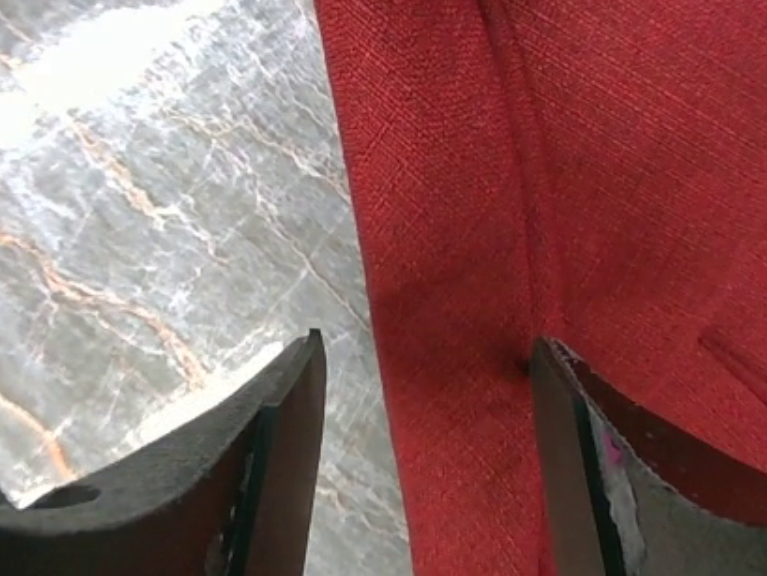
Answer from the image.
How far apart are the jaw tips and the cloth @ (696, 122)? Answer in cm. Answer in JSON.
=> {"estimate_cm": 8.1}
